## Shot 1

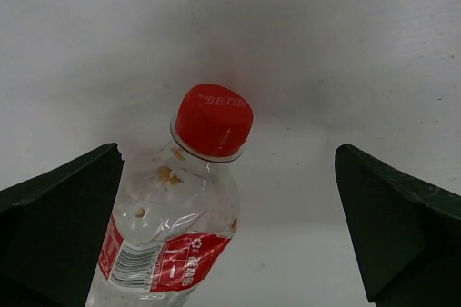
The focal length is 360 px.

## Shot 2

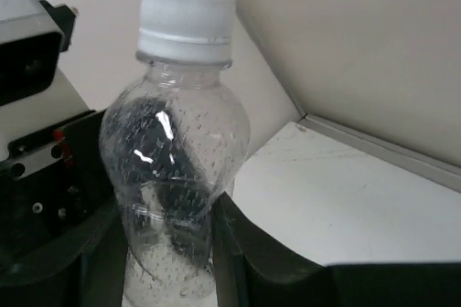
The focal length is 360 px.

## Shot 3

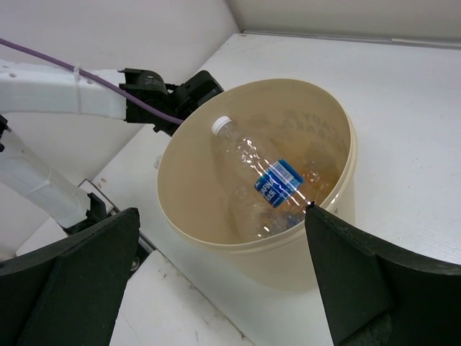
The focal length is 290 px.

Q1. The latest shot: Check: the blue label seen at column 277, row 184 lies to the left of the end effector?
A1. No

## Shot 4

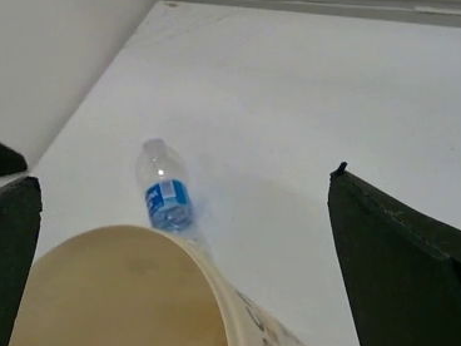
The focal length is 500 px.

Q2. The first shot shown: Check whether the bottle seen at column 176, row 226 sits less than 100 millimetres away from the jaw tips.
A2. Yes

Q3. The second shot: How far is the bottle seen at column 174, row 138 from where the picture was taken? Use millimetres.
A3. It's about 112 millimetres away.

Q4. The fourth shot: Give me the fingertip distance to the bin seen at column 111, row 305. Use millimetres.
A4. Around 330 millimetres to the bin seen at column 111, row 305.

